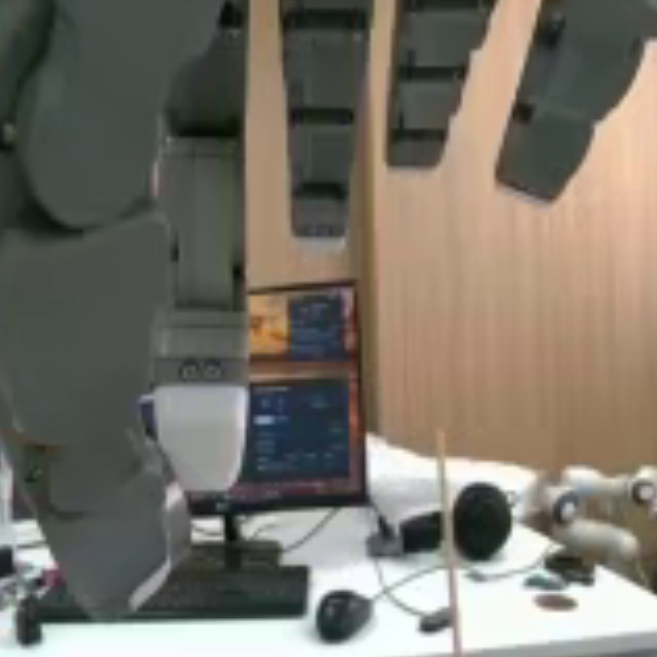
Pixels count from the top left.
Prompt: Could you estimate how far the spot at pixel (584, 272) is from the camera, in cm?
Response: 281.1 centimeters

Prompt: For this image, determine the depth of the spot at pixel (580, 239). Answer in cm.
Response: 282.2 centimeters

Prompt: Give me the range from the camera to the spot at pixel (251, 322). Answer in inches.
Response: 42.5 inches

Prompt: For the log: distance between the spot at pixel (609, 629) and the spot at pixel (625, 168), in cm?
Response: 257.2 centimeters

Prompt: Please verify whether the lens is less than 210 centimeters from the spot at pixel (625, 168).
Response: no

